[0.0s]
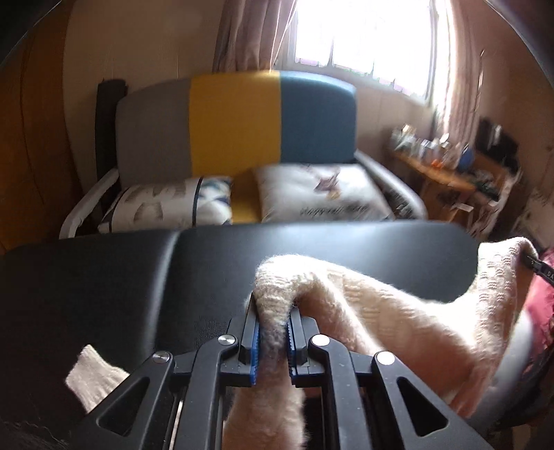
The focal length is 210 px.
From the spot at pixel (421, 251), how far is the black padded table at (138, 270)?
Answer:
60.4 cm
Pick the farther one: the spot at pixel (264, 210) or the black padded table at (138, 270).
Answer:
the spot at pixel (264, 210)
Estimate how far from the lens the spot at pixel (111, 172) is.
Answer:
74.1 cm
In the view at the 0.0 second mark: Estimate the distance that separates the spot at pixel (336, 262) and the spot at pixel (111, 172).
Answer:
100.1 cm
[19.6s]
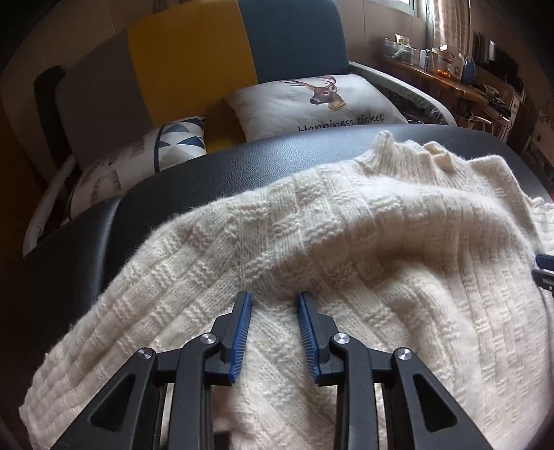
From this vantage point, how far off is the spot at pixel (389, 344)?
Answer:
9.4 cm
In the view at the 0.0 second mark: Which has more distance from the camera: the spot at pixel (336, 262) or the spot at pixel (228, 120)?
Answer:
the spot at pixel (228, 120)
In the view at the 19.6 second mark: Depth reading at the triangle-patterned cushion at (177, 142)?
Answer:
49.0 cm
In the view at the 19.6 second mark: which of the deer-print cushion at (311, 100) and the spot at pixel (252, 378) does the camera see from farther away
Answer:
the deer-print cushion at (311, 100)
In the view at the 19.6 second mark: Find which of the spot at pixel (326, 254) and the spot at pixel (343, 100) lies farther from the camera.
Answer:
the spot at pixel (343, 100)
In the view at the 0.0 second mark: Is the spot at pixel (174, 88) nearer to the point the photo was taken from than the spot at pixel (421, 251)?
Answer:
no
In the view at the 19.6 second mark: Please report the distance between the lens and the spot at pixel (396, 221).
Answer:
11.1 cm
